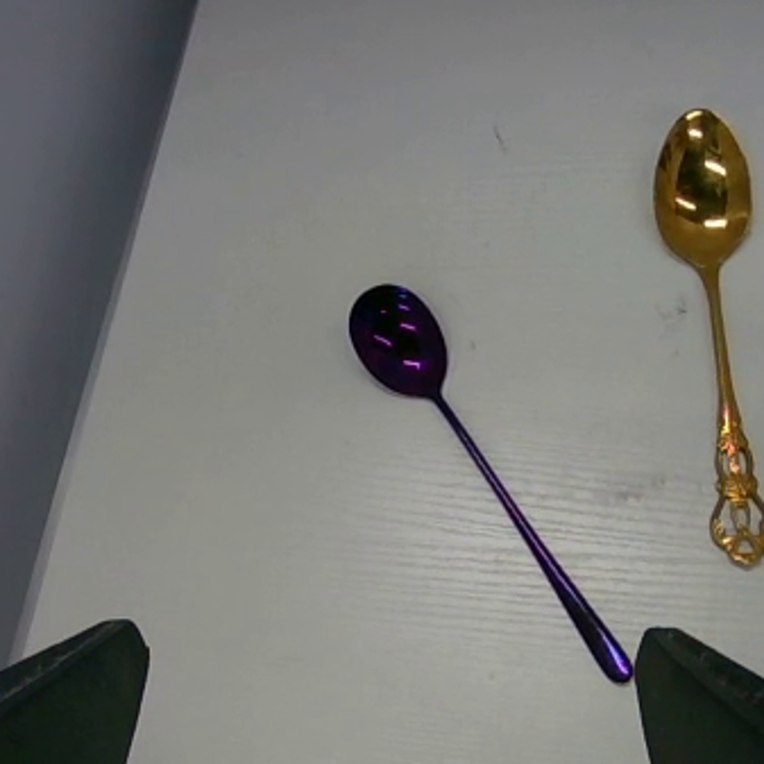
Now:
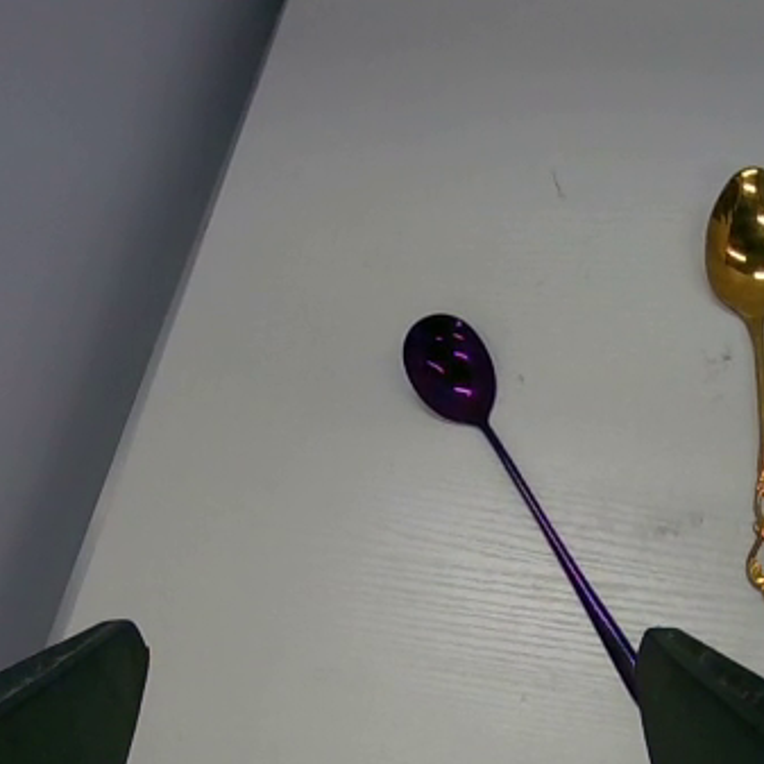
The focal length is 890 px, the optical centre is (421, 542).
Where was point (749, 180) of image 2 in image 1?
[694, 123]
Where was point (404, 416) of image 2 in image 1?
[356, 392]
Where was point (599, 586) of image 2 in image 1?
[563, 556]
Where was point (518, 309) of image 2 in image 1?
[465, 273]
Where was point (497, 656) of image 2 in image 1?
[463, 634]
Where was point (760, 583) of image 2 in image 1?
[725, 544]
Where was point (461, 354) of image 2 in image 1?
[408, 326]
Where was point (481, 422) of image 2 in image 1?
[434, 395]
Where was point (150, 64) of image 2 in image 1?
[68, 38]
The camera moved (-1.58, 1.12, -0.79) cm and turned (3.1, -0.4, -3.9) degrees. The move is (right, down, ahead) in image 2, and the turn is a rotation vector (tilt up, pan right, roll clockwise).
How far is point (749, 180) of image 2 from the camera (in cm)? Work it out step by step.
In image 1: (694, 123)
Lens distortion: small
Without the rotation = (694, 123) rotated by (-3.1, 0.4, 3.9) degrees = (720, 199)
Parallax in x = 720 - 749 = -29 px
Pixels from centre = 720 - 421 = 299 px
Depth = (focal length * move right - pixels from centre * move ahead) / parallax = (890 * (-1.58) - 299 * (-0.79)) / (-29) = (-1406.2 - (-236.21)) / (-29) = -1169.99 / (-29) = 40.3 cm
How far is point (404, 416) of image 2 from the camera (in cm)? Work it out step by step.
In image 1: (356, 392)
Lens distortion: small
Without the rotation = (356, 392) rotated by (-3.1, 0.4, 3.9) degrees = (371, 437)
Parallax in x = 371 - 404 = -33 px
Pixels from centre = 371 - 421 = -50 px
Depth = (focal length * move right - pixels from centre * move ahead) / parallax = (890 * (-1.58) - (-50) * (-0.79)) / (-33) = (-1406.2 - 39.5) / (-33) = -1445.7 / (-33) = 43.8 cm
